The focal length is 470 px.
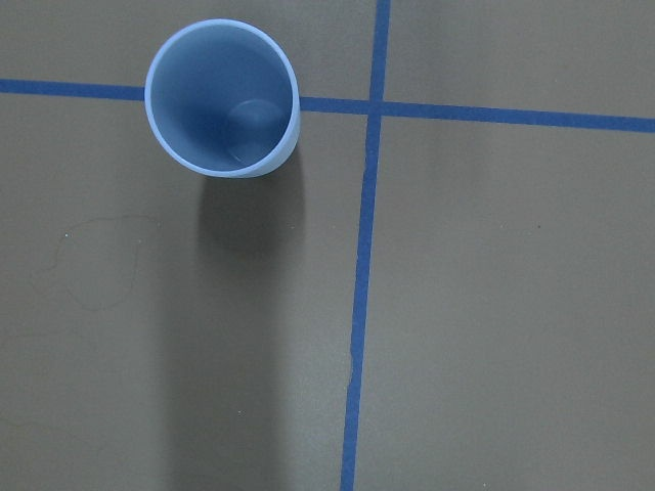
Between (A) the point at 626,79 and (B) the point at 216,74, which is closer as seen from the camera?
(B) the point at 216,74

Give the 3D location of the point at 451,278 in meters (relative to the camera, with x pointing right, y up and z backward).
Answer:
(0.092, -0.026, -0.350)

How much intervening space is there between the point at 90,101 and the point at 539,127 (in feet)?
1.078

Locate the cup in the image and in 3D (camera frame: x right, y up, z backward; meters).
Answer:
[220,102], at (-0.075, 0.098, -0.329)

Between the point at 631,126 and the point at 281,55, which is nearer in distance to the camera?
the point at 281,55

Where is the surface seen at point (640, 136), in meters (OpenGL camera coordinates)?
(0.226, 0.078, -0.340)

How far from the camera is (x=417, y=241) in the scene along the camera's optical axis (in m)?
0.349

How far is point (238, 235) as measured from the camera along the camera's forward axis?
0.352 meters

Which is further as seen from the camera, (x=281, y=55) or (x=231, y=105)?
(x=231, y=105)

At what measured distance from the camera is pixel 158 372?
14.18 inches

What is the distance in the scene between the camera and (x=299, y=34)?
0.341 metres

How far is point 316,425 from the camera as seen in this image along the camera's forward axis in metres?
0.361

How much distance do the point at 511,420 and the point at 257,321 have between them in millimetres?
206

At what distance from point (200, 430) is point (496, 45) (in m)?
0.361

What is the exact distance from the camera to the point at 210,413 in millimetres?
362

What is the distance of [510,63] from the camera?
338 millimetres

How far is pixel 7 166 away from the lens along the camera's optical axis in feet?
1.152

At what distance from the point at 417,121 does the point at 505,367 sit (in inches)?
7.67
